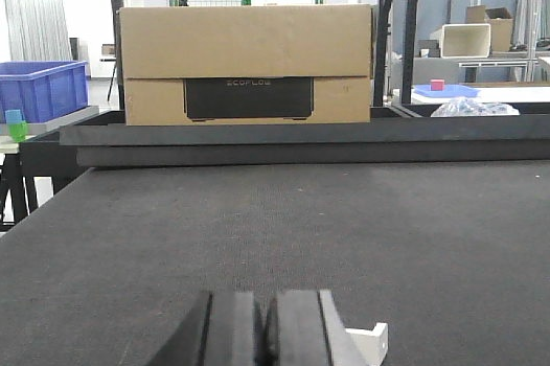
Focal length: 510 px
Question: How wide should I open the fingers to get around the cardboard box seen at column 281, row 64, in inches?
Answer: Roughly 8.1 inches.

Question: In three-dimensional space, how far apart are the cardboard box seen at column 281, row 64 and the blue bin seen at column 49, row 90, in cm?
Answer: Roughly 91.6 centimeters.

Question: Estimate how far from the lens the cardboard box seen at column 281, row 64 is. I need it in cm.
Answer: Roughly 93.1 centimeters.

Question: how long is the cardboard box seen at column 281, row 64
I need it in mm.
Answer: Roughly 453 millimeters.

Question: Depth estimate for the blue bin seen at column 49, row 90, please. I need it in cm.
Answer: Roughly 155.7 centimeters.

